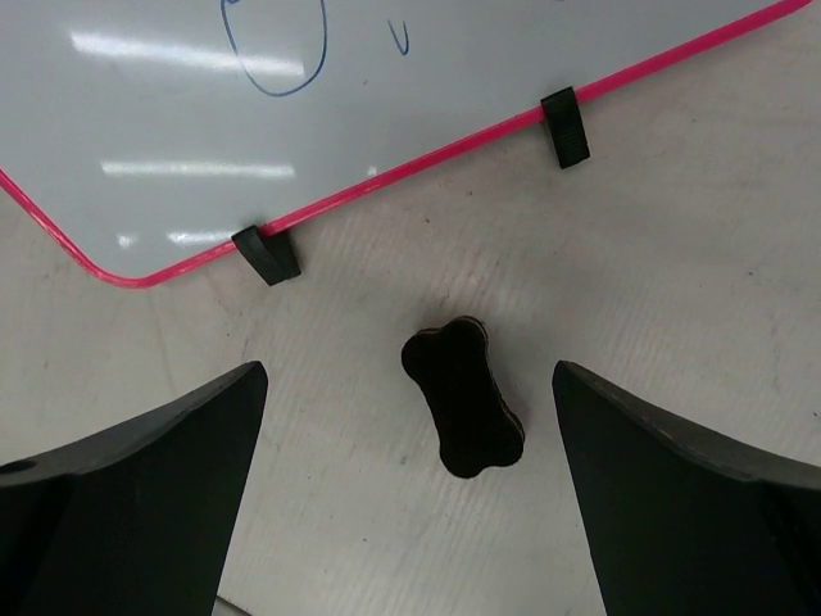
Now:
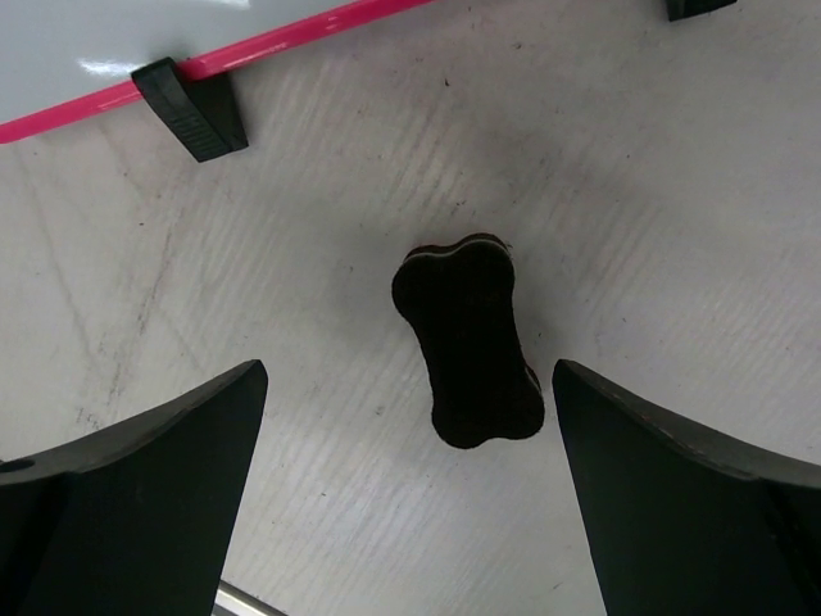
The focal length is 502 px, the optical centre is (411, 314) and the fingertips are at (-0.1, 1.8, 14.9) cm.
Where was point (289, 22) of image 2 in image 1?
[326, 196]
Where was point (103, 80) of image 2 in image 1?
[212, 242]
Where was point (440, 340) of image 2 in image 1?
[438, 392]
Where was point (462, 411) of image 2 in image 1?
[462, 446]
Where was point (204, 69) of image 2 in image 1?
[274, 229]
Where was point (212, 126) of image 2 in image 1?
[278, 262]
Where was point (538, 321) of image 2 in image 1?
[513, 376]
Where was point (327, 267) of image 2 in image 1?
[357, 353]
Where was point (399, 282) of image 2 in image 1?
[406, 353]
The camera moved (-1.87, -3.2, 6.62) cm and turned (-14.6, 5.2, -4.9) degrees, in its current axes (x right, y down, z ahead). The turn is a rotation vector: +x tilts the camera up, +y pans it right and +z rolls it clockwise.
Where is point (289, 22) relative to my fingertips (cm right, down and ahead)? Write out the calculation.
Match in image 1: (326, 196)
Lens distortion: small, but the point shifts too little to triangulate reliably
Depth by eye ~ 14.3 cm
Right of the camera = (x - centre x) * depth / focal length = (289 - 411) * 14.3 / 502 = -3.5 cm
Down from the camera = (y - centre y) * depth / focal length = (22 - 314) * 14.3 / 502 = -8.3 cm
Offset = (right, down, depth) - fingertips = (-3.5, -8.3, 14.3) - (-0.1, 1.8, 14.9) = (-3.4, -10.1, -0.6) cm
Between the fingers? no
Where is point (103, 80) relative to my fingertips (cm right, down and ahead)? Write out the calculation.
Match in image 1: (212, 242)
Lens distortion: small
Corrected for the turn = (212, 242) rotated by (14.6, -5.2, 4.9) degrees = (152, 75)
Parallax in x = 152 - 103 = 49 px
Pixels from centre = 152 - 411 = -259 px
Depth = (focal length * move right - pixels from centre * move ahead) / parallax = (502 * (-1.87) - (-259) * 6.62) / 49 = (-938.74 - (-1714.58)) / 49 = 775.84 / 49 = 15.8 cm
Right of the camera ~ -9.9 cm
Down from the camera ~ -7.4 cm
Offset = (right, down, depth) - fingertips = (-9.9, -7.4, 15.8) - (-0.1, 1.8, 14.9) = (-9.8, -9.2, 0.9) cm
Between the fingers? no
